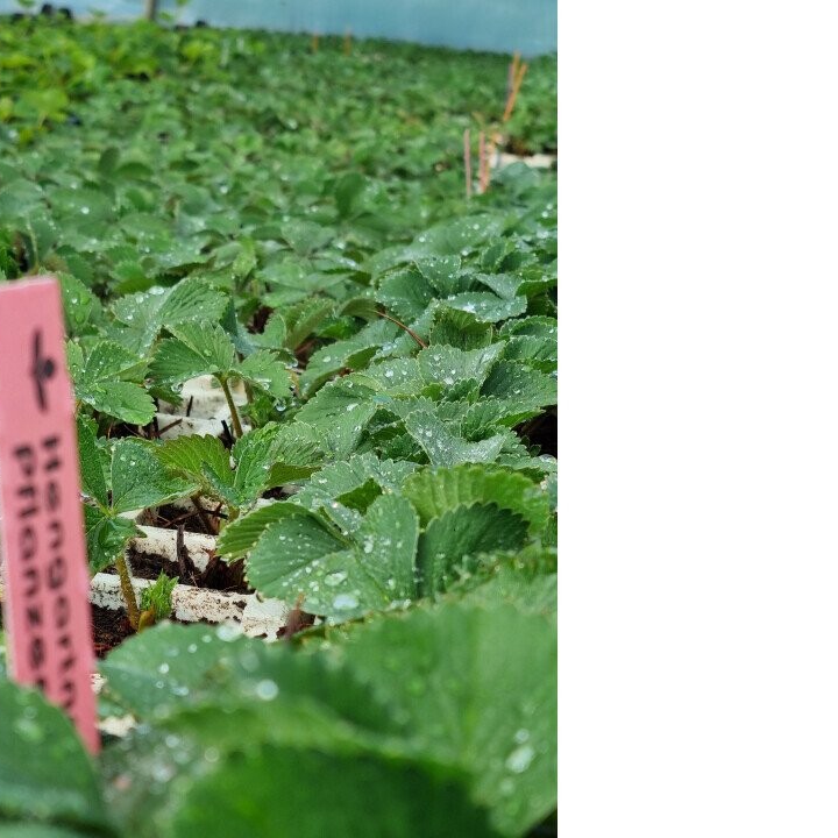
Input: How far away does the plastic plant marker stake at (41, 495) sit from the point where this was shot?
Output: 15.4 in
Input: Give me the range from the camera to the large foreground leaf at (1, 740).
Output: 15.5 in
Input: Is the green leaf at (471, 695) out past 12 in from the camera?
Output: yep
